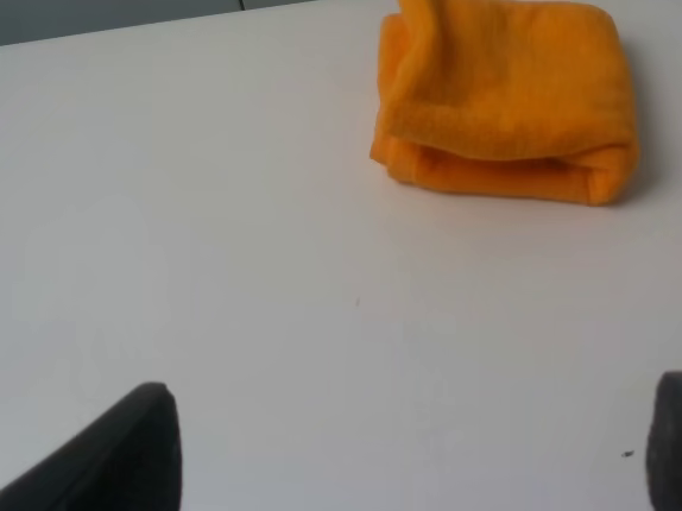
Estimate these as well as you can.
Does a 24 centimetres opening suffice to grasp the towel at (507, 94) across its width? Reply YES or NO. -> YES.
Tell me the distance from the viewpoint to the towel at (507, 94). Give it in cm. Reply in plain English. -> The range from the camera to the towel at (507, 94) is 48.7 centimetres.
